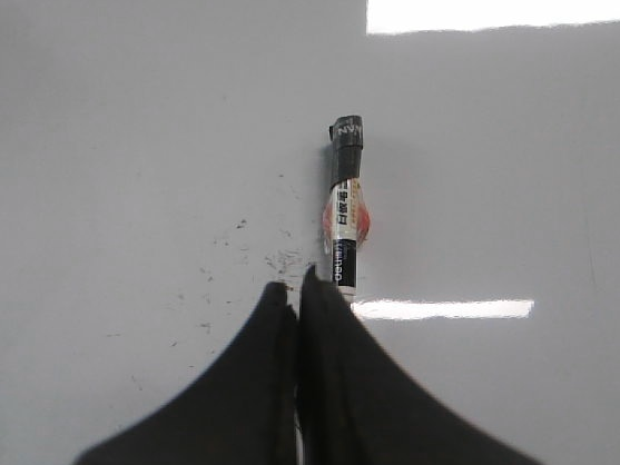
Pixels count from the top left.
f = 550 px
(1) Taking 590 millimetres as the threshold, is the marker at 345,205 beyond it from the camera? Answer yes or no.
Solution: no
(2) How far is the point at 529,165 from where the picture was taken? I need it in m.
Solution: 0.359
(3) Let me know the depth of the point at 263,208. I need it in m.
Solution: 0.358
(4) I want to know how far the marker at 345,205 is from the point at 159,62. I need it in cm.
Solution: 17.0
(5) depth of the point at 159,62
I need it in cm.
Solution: 38.0
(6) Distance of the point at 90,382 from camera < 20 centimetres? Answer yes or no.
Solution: no
